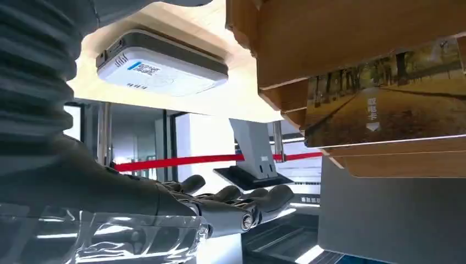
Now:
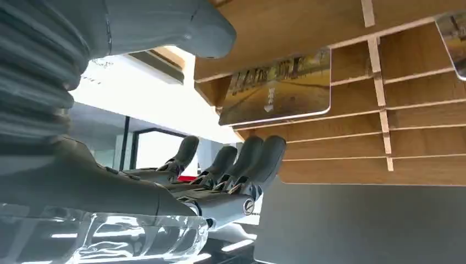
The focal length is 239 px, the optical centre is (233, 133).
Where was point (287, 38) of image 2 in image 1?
[385, 29]
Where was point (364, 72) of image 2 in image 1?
out of view
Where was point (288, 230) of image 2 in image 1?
[354, 219]
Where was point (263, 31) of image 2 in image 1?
[346, 21]
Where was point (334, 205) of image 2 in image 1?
[408, 191]
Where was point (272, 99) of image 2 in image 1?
[375, 114]
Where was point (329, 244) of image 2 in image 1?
[406, 234]
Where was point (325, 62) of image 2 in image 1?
[450, 59]
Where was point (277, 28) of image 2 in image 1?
[367, 16]
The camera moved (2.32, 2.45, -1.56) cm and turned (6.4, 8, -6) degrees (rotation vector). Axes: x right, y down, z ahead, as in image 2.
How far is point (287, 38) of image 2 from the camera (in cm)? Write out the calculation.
Match in image 1: (385, 29)
Lens distortion: small
Without the rotation = (385, 29) rotated by (-6.4, -8, 6) degrees = (345, 79)
Shift in x = 345 - 287 = 58 px
Pixels from centre = 345 - 233 = 112 px
Depth = (focal length * move right - pixels from centre * move ahead) / shift = (239 * 2.32 - 112 * (-1.56)) / 58 = (554.48 - (-174.72)) / 58 = 729.2 / 58 = 12.6 cm
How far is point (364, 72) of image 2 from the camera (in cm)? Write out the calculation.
Match in image 1: out of view, so can't triangulate
Estimated depth: about 12.5 cm
